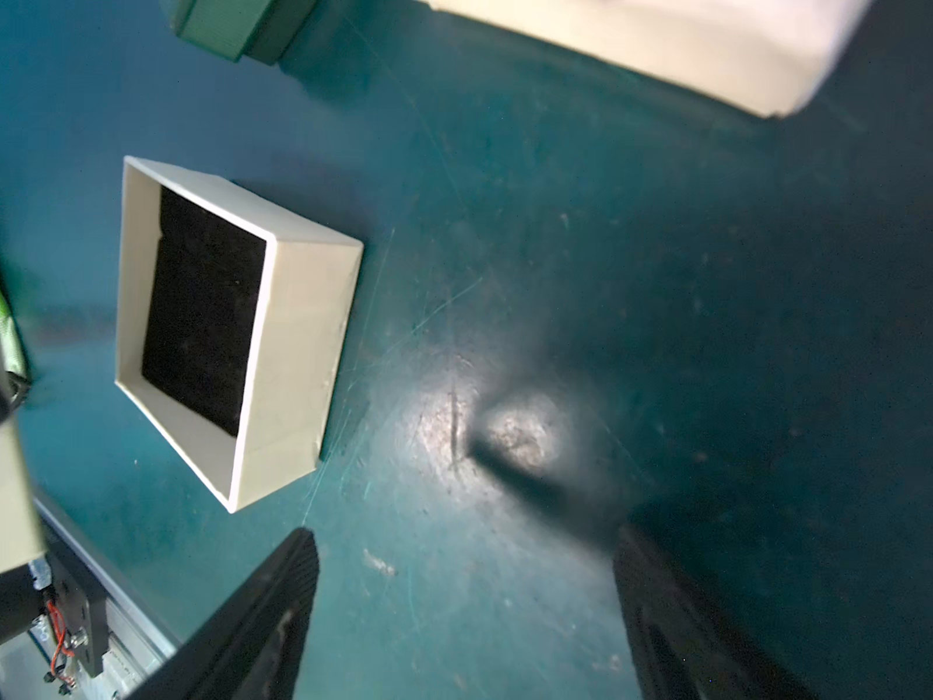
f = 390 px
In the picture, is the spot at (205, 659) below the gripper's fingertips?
Yes.
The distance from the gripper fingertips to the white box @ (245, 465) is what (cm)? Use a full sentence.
From the fingertips, the distance to the white box @ (245, 465) comes to 7.0 cm.
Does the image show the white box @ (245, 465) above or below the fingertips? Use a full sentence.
In the image, the white box @ (245, 465) is above the fingertips.
